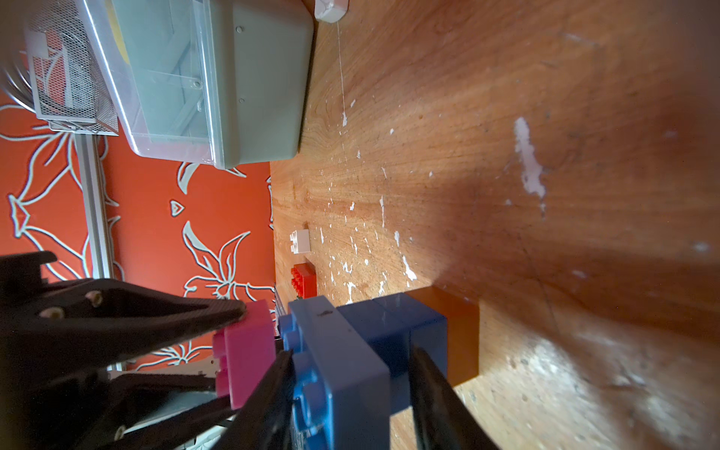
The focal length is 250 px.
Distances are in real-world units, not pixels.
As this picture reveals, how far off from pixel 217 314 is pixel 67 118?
2.561ft

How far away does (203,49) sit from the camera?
258 millimetres

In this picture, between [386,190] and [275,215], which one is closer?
[386,190]

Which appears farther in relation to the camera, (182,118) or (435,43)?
(182,118)

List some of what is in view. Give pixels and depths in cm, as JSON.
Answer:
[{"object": "table", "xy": [506, 156], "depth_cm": 9.9}, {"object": "blue block", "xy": [405, 327], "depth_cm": 10.1}]

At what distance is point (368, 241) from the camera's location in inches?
8.14

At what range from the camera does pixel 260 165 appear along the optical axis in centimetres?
78.2

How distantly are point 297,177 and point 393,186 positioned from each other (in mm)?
283

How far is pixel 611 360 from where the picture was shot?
7.4 cm

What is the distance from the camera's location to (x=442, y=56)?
126 millimetres

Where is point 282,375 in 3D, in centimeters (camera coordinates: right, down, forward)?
(-2.2, 4.6, 8.0)

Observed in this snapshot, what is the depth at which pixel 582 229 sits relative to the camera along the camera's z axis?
0.078 m

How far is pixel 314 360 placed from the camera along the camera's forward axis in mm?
80

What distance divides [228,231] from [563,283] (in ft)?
2.667

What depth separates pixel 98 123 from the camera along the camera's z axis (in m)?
0.597

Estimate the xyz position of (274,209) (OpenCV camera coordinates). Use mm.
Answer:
(-219, -25, 705)

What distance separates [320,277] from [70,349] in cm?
25.7

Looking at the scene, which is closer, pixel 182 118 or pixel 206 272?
pixel 182 118
